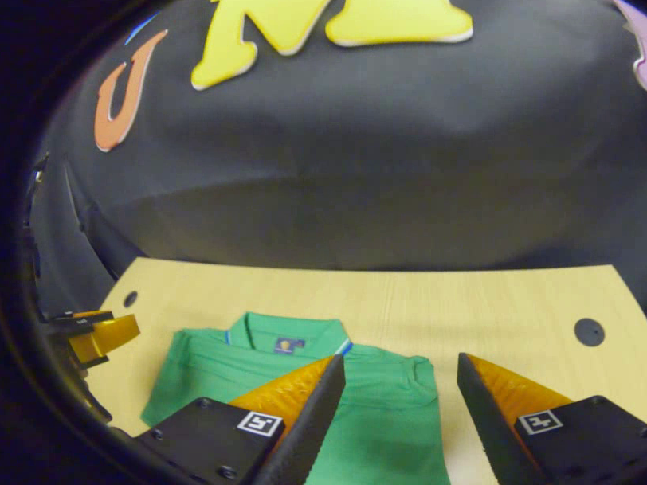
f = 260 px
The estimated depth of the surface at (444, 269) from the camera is 36.0 centimeters.
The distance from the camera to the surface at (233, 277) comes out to 44.6 centimeters.
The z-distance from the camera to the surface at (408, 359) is 25.2 centimeters.
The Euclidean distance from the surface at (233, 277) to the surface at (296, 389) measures 37.4 centimeters.
